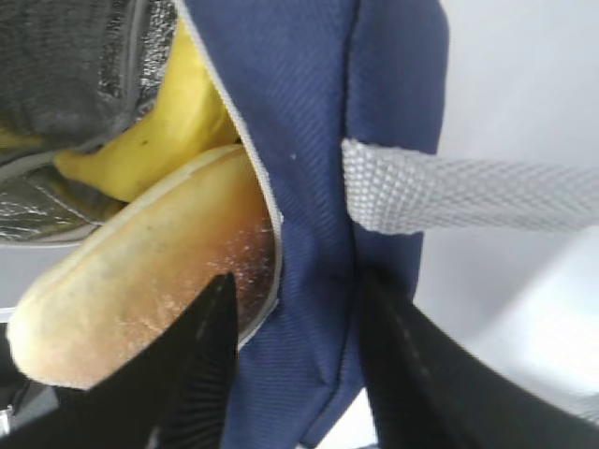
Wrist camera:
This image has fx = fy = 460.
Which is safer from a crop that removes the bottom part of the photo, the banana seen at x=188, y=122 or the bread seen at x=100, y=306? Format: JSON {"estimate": "the banana"}
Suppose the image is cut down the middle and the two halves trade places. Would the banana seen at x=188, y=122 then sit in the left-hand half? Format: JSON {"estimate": "no"}
